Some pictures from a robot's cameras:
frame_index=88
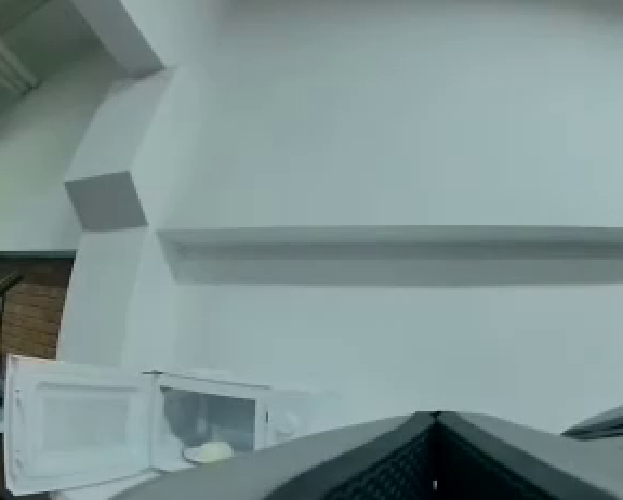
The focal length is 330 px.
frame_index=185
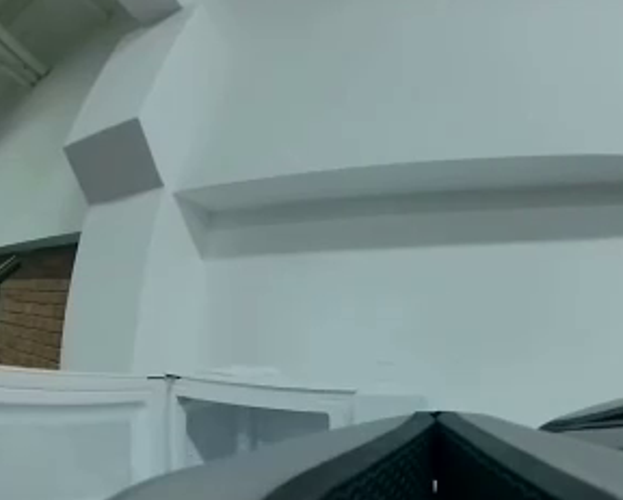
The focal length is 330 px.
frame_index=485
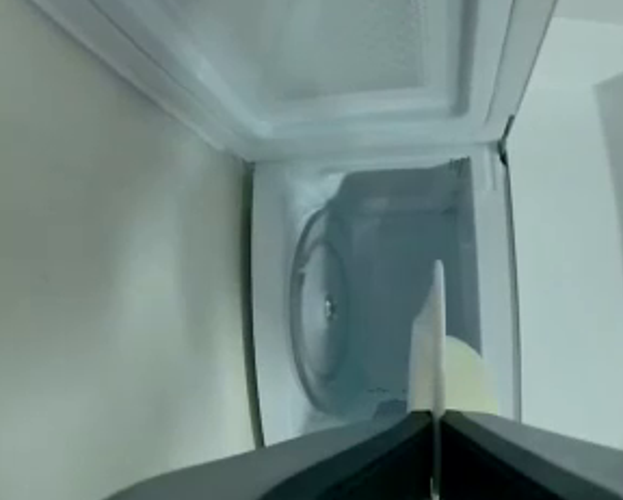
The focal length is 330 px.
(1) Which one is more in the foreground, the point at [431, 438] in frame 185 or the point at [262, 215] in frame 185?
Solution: The point at [431, 438] in frame 185 is closest.
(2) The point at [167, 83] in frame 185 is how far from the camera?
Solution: Its depth is about 97.7 cm.
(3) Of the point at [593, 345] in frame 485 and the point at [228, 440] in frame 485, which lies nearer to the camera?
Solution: Should be the point at [228, 440] in frame 485.
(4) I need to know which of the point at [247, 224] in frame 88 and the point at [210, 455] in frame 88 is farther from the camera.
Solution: The point at [247, 224] in frame 88, by depth.
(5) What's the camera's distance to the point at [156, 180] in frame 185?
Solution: Roughly 98.1 cm from the viewpoint.
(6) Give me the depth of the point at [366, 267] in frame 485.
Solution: 54.4 cm or so.
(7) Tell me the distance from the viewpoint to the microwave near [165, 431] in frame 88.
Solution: It's 85.0 cm away.
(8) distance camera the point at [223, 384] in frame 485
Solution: That's 29.7 cm.
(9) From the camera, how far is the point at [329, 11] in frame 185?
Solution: 103.6 cm from the camera.
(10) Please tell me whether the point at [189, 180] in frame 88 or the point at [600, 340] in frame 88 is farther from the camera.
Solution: The more distant is the point at [189, 180] in frame 88.
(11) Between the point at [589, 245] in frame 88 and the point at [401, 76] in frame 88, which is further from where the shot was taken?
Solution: The point at [401, 76] in frame 88 is more distant.
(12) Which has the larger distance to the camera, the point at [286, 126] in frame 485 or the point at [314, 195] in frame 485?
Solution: The point at [314, 195] in frame 485, I'd say.
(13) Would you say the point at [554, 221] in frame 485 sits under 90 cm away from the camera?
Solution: yes
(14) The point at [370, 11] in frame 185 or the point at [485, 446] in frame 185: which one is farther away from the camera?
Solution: The point at [370, 11] in frame 185 is deeper.
